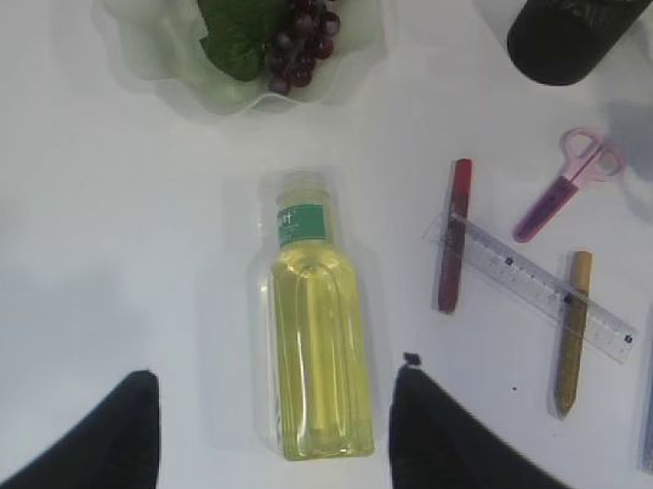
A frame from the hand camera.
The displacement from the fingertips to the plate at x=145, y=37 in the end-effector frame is 10.3 cm left, 6.2 cm up and 41.9 cm forward.
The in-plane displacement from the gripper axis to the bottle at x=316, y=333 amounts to 3.1 cm right and 12.4 cm down.
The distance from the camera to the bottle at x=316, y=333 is 40.8 cm.
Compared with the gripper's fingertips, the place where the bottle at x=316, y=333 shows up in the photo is higher.
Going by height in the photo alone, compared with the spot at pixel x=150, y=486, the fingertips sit higher.
